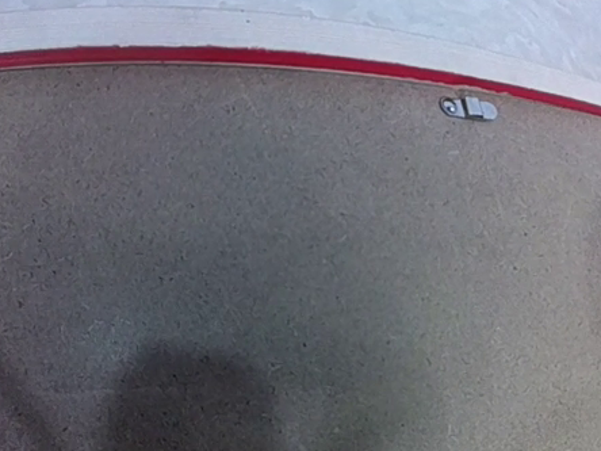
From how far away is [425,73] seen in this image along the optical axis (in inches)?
6.39

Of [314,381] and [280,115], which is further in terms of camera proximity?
[280,115]

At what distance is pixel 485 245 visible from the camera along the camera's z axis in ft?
0.477

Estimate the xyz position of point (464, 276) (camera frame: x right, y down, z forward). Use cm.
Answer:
(5.0, 1.5, 13.9)

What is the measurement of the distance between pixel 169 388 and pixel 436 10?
0.186m

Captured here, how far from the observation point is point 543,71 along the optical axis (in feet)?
0.635

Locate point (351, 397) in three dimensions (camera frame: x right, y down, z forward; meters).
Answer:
(0.012, 0.044, 0.116)

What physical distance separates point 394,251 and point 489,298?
3.5 centimetres

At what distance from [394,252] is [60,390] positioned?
0.313 ft

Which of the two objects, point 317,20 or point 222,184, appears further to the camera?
point 317,20

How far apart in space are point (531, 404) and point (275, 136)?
0.373ft

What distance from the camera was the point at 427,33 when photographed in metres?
0.186

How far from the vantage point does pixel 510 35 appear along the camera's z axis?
0.684 ft

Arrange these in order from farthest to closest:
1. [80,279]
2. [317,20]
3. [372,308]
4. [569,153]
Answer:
[569,153]
[317,20]
[372,308]
[80,279]

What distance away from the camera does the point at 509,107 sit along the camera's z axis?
0.569 feet

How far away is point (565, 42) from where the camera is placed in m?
0.227

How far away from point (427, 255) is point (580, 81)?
14.5 cm

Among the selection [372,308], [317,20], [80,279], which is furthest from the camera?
[317,20]

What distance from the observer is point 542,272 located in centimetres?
15.0

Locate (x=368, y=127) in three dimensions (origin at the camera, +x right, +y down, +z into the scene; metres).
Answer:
(0.021, -0.031, 0.147)

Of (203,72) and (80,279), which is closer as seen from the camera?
(80,279)

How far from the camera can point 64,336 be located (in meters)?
0.100

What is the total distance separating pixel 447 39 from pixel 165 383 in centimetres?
17.2
